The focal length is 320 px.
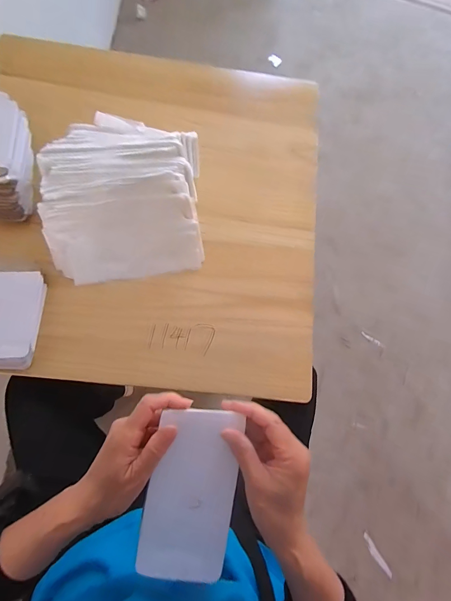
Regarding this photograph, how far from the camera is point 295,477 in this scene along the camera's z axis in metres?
0.287

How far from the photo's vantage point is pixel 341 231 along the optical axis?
1.383m

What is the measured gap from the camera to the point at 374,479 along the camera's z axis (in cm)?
99.1

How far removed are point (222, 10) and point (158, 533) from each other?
184.6cm

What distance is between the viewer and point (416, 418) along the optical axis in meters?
1.022

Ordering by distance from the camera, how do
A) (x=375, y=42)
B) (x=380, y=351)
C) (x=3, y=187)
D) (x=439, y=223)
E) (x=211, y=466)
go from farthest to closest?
(x=375, y=42)
(x=439, y=223)
(x=380, y=351)
(x=3, y=187)
(x=211, y=466)

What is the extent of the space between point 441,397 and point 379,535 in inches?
17.92

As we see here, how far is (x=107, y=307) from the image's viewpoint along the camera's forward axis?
0.610m

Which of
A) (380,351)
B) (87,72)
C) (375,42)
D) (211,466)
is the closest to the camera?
(211,466)

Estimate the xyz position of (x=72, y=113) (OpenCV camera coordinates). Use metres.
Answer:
(-0.351, -0.430, 0.733)

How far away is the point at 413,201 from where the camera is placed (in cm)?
128.2

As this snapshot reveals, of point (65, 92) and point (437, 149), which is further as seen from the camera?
point (437, 149)

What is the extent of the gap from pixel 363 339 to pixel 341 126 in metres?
0.918

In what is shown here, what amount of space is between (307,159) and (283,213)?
11.8 centimetres

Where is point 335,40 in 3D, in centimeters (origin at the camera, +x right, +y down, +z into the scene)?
(47.4, -112.4, 137.8)

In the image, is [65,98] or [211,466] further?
[65,98]

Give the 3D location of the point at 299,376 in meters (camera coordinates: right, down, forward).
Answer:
(0.135, 0.139, 0.585)

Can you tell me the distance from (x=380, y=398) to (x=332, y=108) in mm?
1183

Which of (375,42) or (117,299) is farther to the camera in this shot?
(375,42)

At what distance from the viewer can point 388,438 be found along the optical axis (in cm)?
101.2

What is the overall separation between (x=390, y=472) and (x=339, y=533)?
0.241m

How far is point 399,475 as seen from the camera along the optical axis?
1001mm

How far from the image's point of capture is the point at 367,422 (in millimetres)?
1021
